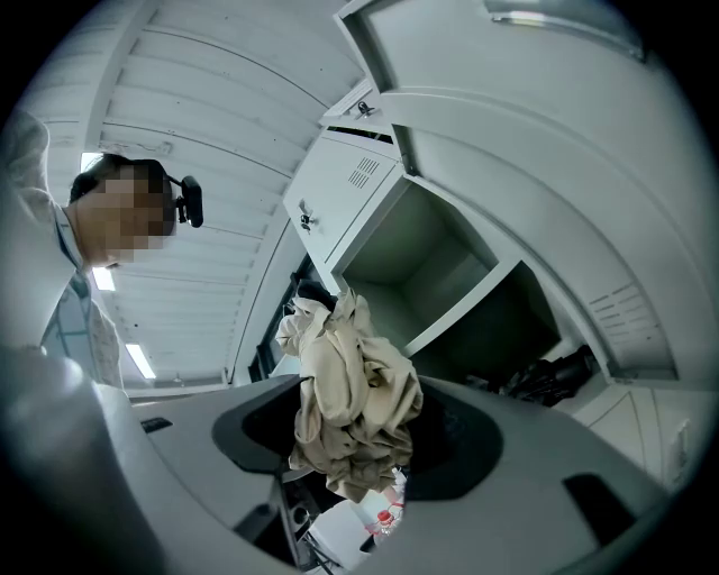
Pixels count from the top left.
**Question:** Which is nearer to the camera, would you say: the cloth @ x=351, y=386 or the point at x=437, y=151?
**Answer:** cloth @ x=351, y=386

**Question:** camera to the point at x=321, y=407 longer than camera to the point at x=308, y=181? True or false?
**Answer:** false

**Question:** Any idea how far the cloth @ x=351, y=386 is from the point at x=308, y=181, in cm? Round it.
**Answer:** 57

